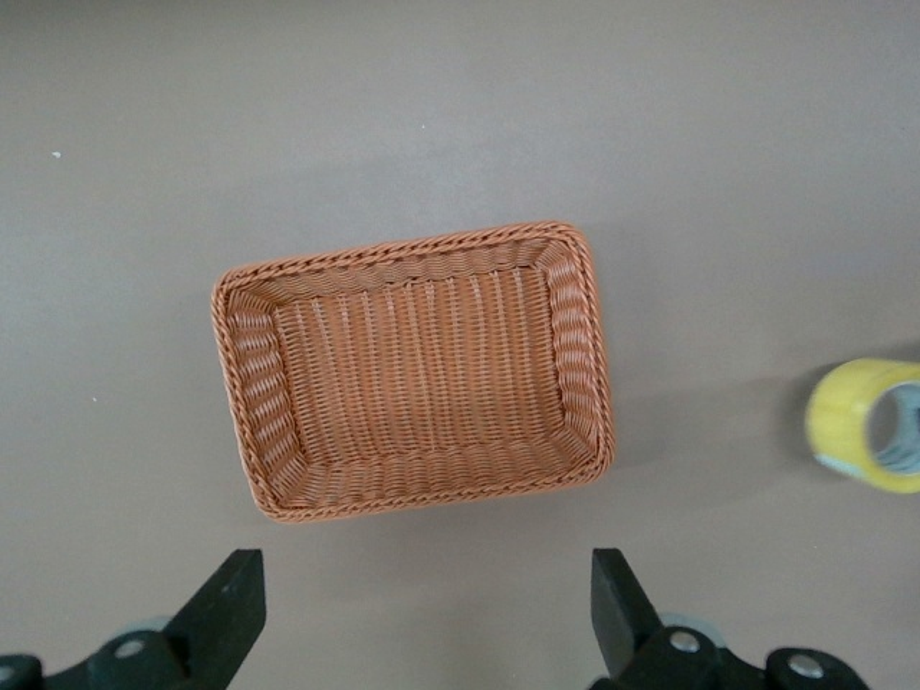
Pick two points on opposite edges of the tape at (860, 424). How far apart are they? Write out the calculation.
Physical size ≈ 11.7 cm
Edges: (861, 360), (861, 480)
Size in pixels = 480 − 360 = 120 px
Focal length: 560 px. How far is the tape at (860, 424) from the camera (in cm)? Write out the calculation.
Depth = focal length × physical size ÷ size in pixels = 560 × 11.7 ÷ 120 = 54.6 cm
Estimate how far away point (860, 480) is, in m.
0.581
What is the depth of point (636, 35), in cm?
52.0
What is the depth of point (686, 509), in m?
0.584
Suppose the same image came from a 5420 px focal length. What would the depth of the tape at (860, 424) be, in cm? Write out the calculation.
Depth = focal length × physical size ÷ size in pixels = 5420 × 11.7 ÷ 120 = 528.4 cm
